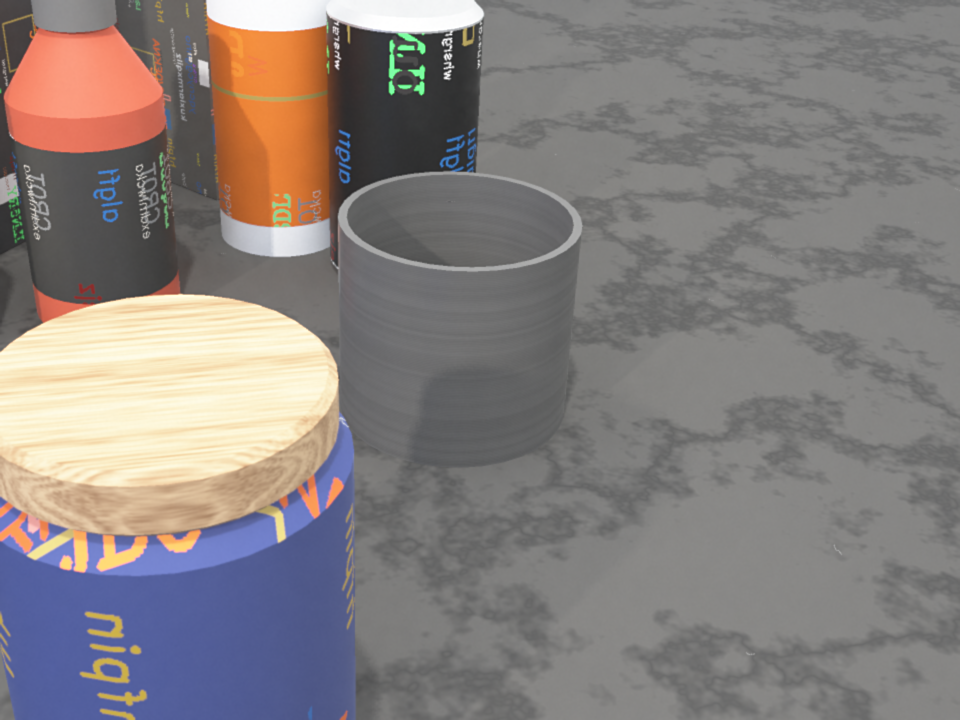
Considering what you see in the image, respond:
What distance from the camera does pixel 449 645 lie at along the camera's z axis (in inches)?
13.83

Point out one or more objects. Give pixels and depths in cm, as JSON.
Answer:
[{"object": "bottle", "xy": [90, 163], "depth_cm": 45.8}, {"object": "can", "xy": [400, 92], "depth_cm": 49.2}]

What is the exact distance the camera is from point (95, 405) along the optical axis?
23.4cm

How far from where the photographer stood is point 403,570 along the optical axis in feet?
1.243

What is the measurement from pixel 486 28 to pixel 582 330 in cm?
47.6

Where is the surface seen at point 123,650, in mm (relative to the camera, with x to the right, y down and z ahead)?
(-68, 56, 232)

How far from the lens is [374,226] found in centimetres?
45.3

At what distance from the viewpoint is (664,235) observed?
609mm

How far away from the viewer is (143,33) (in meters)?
0.603

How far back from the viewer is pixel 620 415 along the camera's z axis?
1.517 ft

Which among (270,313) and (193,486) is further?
(270,313)

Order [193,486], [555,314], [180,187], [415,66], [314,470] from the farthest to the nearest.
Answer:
[180,187] → [415,66] → [555,314] → [314,470] → [193,486]

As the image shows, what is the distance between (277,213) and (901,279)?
297mm

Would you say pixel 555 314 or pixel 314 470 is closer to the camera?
pixel 314 470

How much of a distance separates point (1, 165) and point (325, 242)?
148mm

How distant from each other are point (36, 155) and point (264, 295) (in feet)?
0.380

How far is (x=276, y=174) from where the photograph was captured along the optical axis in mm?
546

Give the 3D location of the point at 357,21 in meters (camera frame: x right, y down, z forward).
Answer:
(-0.049, -0.136, 0.484)
